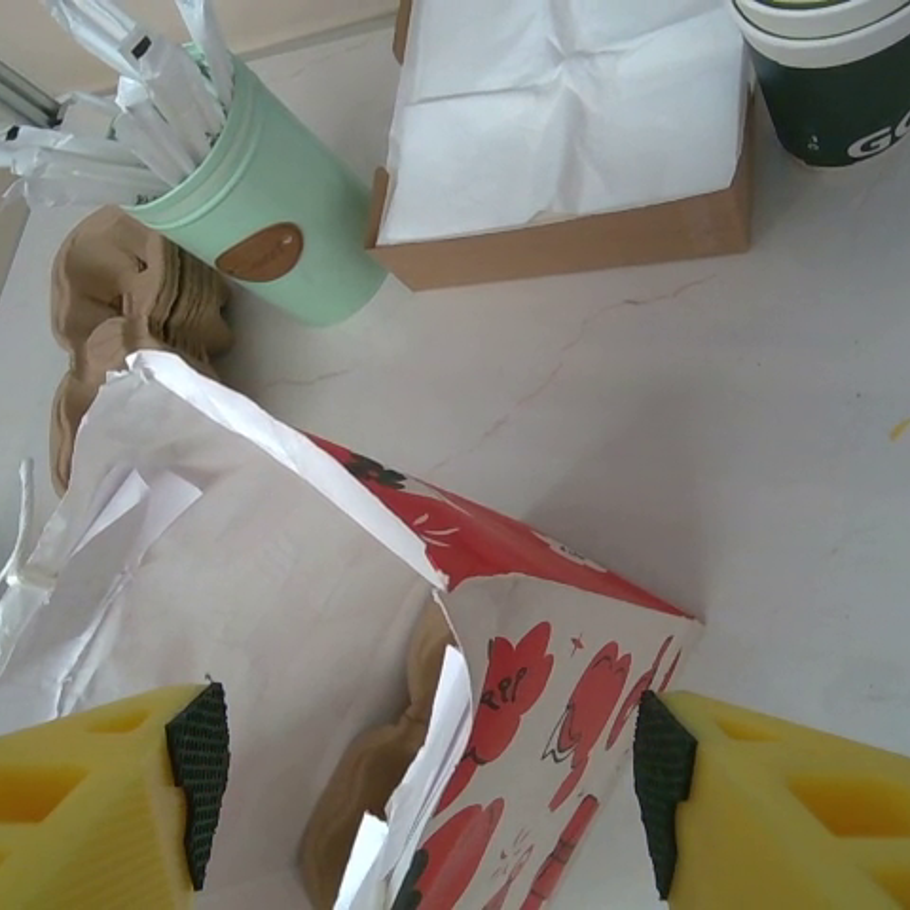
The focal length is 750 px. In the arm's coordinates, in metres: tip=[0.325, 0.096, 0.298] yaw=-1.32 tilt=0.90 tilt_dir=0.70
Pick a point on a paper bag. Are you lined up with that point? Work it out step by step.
Paper bag: pixel (173, 579)
Where the gripper would land if lowered straight down: (732, 707)
Offset right in the picture: about -0.151 m
Offset up in the picture: about 0.042 m
Picture right, in the arm's axes = (cos(yaw), sin(yaw)) = (cos(-1.32), sin(-1.32)) = (0.248, -0.969)
Picture up, in the arm's axes = (-sin(yaw), cos(yaw)) = (0.969, 0.248)
Move = offset right * picture right + offset up * picture up = -0.151 * (0.248, -0.969) + 0.042 * (0.969, 0.248) = (0.003, 0.157) m
Target = tip + move = (0.325, 0.096) + (0.003, 0.157) = (0.328, 0.253) m
Distance to move = sqrt(0.003^2 + 0.157^2) = 0.157 m
Lined up (within 0.02 m)? 0.157 >= 0.02, so no
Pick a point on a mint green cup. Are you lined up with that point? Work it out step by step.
Mint green cup: pixel (270, 209)
Where the gripper would land if lowered straight down: (732, 707)
Offset right in the picture: about -0.199 m
Offset up in the picture: about 0.263 m
Picture right, in the arm's axes = (cos(yaw), sin(yaw)) = (cos(-1.32), sin(-1.32)) = (0.248, -0.969)
Picture up, in the arm's axes = (-sin(yaw), cos(yaw)) = (0.969, 0.248)
Move = offset right * picture right + offset up * picture up = -0.199 * (0.248, -0.969) + 0.263 * (0.969, 0.248) = (0.205, 0.258) m
Target = tip + move = (0.325, 0.096) + (0.205, 0.258) = (0.530, 0.354) m
Distance to move = sqrt(0.205^2 + 0.258^2) = 0.330 m
Lined up (within 0.02 m)? 0.330 >= 0.02, so no
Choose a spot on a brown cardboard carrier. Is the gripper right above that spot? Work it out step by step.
Brown cardboard carrier: pixel (700, 226)
Where the gripper would land if lowered straight down: (732, 707)
Offset right in the picture: about 0.015 m, ignoring height (the point only appears left of the landing spot because of the viewpoint)
Offset up in the picture: about 0.226 m
Picture right, in the arm's axes = (cos(yaw), sin(yaw)) = (cos(-1.32), sin(-1.32)) = (0.248, -0.969)
Picture up, in the arm's axes = (-sin(yaw), cos(yaw)) = (0.969, 0.248)
Move = offset right * picture right + offset up * picture up = 0.015 * (0.248, -0.969) + 0.226 * (0.969, 0.248) = (0.223, 0.042) m
Target = tip + move = (0.325, 0.096) + (0.223, 0.042) = (0.548, 0.138) m
Distance to move = sqrt(0.223^2 + 0.042^2) = 0.227 m
Lined up (within 0.02 m)? 0.227 >= 0.02, so no
